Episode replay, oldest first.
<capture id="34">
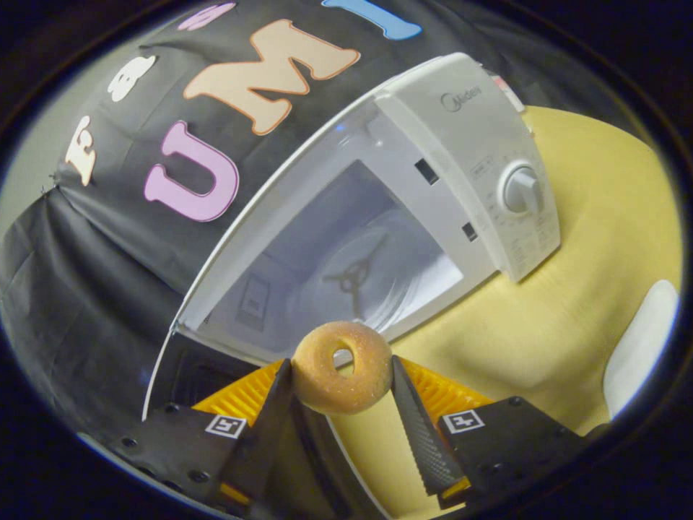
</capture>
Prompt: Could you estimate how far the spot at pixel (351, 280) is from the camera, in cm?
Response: 35.4

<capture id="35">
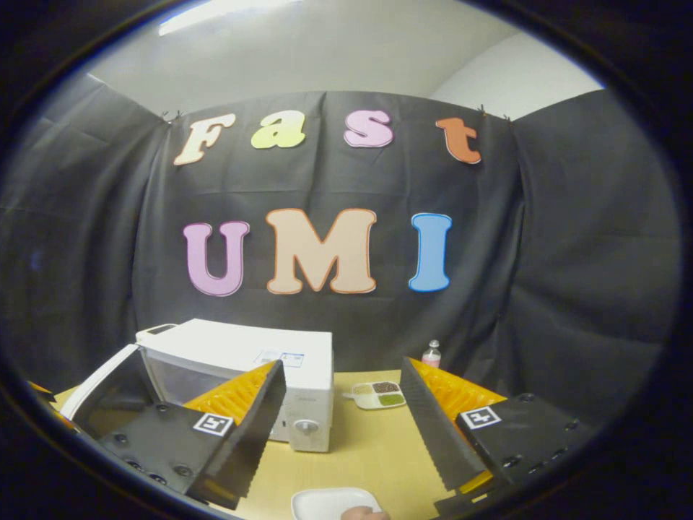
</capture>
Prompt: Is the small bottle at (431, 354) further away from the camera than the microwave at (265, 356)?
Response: yep

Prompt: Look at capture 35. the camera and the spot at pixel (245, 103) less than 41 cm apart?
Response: nope

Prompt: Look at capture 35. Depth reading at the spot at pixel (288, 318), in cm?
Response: 75.7

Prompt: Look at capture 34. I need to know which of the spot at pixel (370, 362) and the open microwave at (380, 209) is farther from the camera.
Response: open microwave at (380, 209)

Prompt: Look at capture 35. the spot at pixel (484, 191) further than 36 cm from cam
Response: yep

